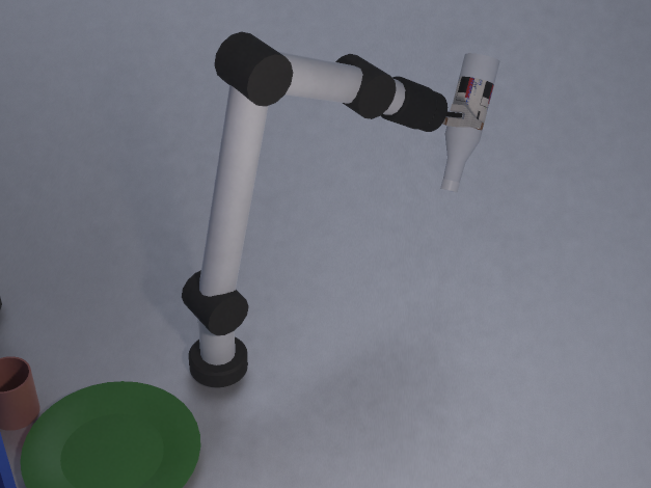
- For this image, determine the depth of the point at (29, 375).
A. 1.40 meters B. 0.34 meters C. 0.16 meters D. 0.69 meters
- A
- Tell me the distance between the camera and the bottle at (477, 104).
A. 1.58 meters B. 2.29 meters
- A
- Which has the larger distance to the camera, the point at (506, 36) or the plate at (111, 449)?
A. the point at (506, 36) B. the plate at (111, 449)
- A
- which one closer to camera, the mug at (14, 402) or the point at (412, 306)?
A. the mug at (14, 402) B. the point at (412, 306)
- A
